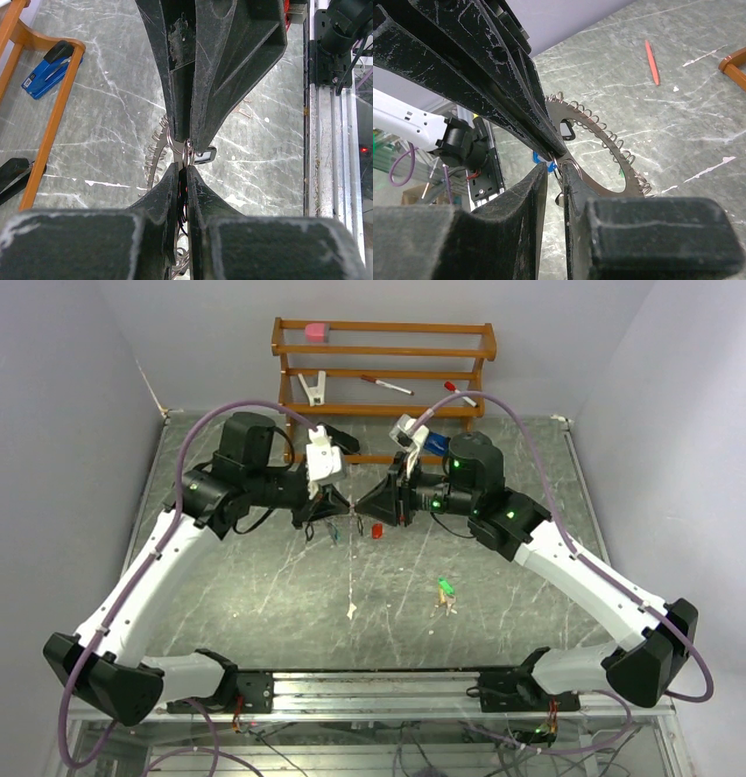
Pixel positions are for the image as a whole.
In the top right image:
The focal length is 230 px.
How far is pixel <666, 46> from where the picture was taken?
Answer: 55.7 centimeters from the camera.
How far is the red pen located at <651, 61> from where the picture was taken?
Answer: 54.5 centimeters from the camera.
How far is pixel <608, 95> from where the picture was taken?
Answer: 54.5 centimeters from the camera.
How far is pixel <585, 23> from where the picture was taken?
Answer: 69.7 centimeters from the camera.
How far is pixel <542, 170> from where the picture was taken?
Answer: 12.6 centimeters from the camera.
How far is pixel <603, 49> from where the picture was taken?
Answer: 61.6 centimeters from the camera.
